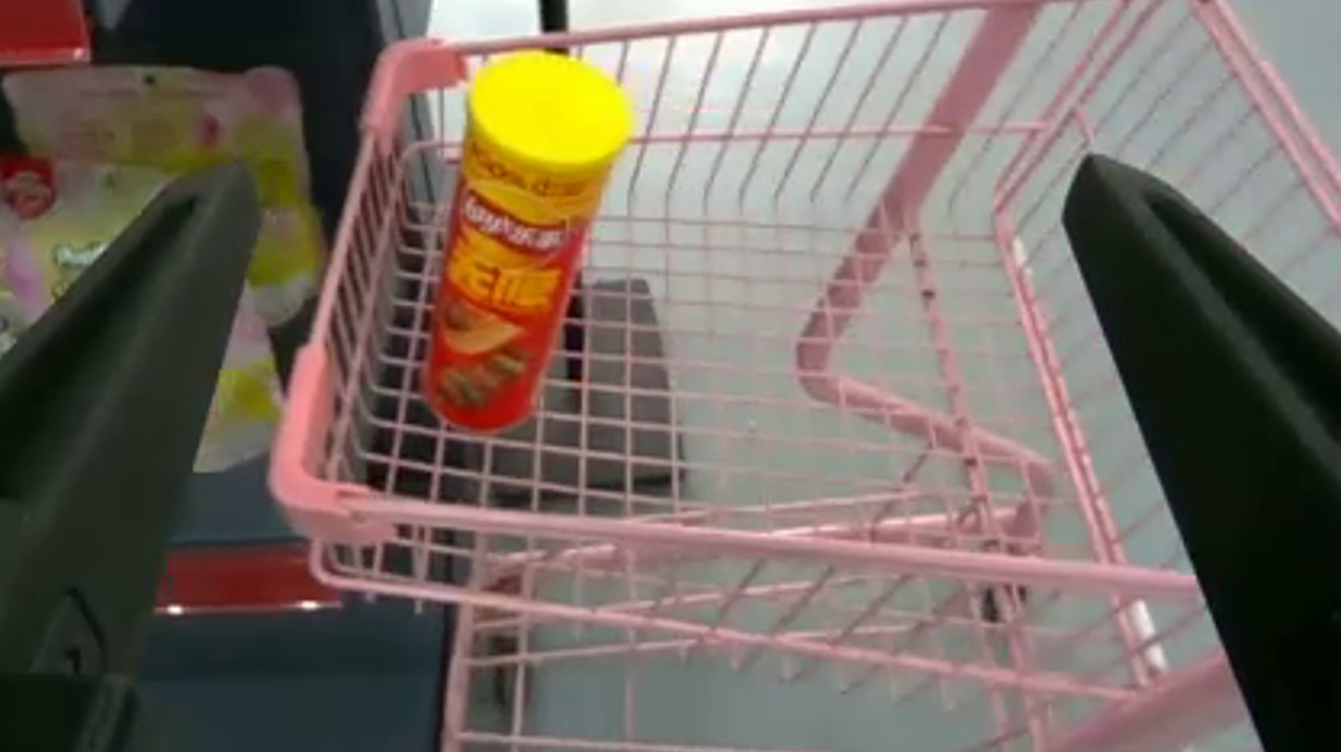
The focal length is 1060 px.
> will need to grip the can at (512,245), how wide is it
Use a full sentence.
The can at (512,245) is approximately 61 millimeters in width.
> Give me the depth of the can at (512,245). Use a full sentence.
The can at (512,245) has a depth from the camera of 459 millimeters.
